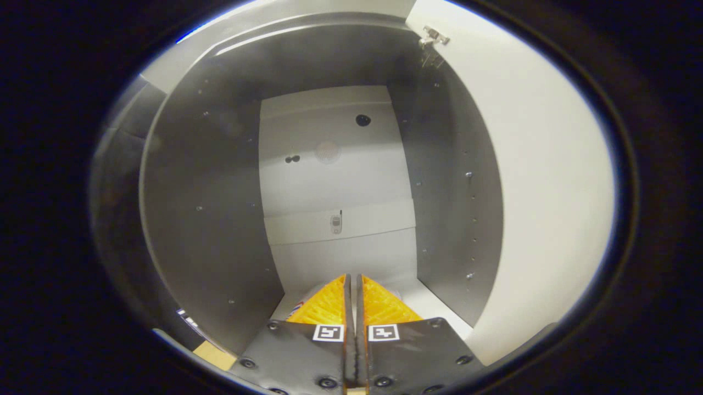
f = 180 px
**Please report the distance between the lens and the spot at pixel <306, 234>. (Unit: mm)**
about 385 mm

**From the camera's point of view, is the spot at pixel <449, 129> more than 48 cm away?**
nope

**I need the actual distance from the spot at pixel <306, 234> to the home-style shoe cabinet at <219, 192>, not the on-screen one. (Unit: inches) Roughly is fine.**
about 9 in

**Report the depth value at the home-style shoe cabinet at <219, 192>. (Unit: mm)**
about 220 mm

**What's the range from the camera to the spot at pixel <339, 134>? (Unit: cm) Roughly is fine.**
about 39 cm

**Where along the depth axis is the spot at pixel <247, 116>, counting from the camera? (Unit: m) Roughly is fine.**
about 0.30 m

